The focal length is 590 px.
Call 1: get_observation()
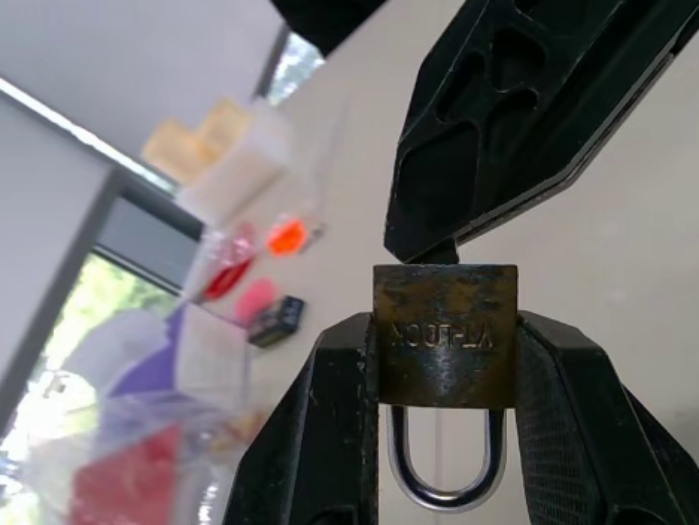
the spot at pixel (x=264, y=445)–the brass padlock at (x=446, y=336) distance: 36 mm
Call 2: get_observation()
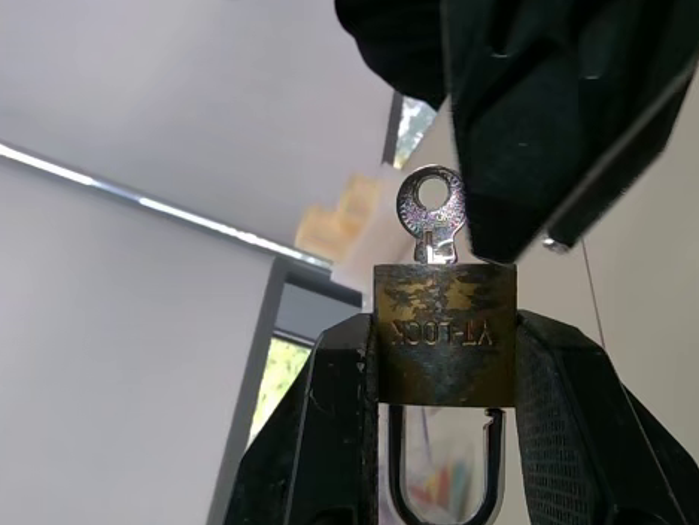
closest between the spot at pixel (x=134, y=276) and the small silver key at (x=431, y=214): the small silver key at (x=431, y=214)
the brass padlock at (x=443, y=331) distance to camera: 91 mm
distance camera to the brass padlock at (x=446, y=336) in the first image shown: 92 mm
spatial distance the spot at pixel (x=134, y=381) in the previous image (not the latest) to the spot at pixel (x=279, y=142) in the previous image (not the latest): 306 mm
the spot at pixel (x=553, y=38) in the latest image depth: 64 mm
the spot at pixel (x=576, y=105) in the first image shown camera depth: 77 mm
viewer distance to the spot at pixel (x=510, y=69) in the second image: 66 mm
